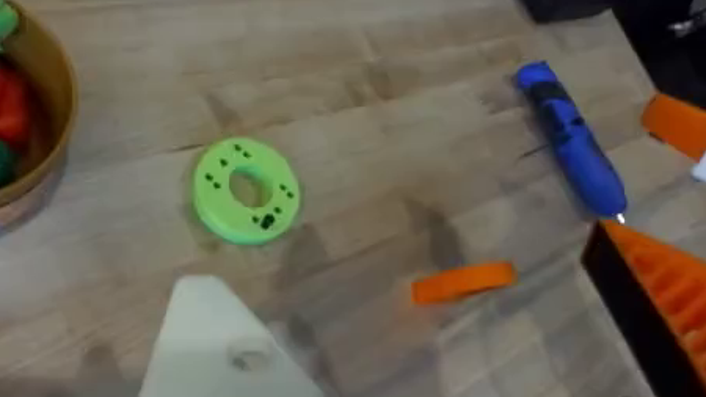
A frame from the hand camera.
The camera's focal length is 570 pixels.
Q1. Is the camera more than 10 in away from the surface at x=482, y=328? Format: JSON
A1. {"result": true}

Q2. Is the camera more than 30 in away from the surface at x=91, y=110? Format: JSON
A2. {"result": false}

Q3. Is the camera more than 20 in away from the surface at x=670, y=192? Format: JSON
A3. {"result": true}

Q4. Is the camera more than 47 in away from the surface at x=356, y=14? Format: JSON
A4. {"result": false}

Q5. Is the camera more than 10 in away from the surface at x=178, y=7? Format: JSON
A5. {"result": true}

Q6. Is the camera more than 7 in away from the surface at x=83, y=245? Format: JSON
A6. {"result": true}

